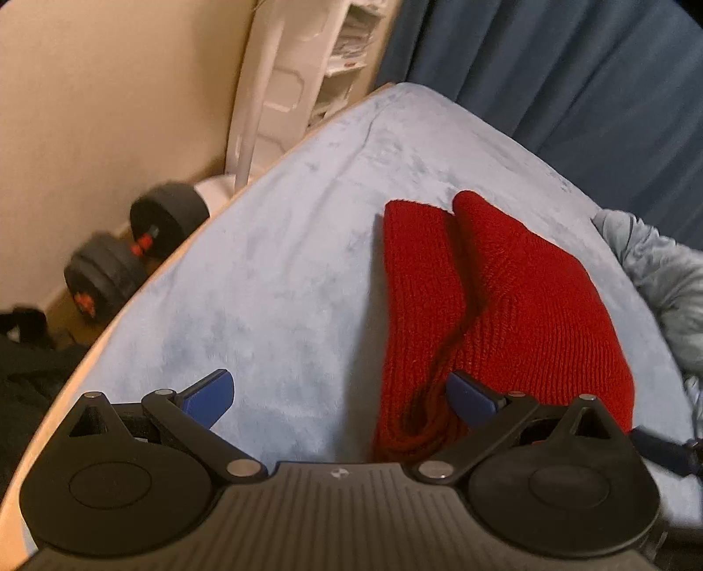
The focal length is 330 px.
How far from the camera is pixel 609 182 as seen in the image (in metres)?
0.997

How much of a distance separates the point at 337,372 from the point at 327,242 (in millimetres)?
131

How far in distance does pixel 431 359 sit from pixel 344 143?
39.4cm

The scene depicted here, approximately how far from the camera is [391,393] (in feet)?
0.550

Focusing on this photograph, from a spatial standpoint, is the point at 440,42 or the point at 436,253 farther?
the point at 440,42

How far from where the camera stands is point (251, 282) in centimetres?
24.2

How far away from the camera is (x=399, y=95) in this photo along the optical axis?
849 mm

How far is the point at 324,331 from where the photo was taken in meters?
0.234

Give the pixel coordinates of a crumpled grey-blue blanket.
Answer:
[659,272]

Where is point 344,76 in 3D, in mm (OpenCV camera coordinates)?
(9, -813, 1024)

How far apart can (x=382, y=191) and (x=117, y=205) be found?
0.629 metres

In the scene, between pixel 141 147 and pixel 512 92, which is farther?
pixel 512 92

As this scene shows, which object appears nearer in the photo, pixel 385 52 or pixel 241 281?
pixel 241 281

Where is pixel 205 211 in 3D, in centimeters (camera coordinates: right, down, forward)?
(-32.4, -19.8, 71.3)

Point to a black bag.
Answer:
(27, 364)

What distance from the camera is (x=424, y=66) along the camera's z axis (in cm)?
101.4

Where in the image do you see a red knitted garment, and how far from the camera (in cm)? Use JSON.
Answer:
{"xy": [527, 307], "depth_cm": 20.4}

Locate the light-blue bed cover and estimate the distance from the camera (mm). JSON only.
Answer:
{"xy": [286, 272], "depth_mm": 260}

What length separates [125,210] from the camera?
66.3cm

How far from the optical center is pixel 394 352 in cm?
18.5

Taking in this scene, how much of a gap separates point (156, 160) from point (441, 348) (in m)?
0.820

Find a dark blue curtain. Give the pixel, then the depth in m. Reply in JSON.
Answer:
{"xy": [571, 79], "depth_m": 0.830}
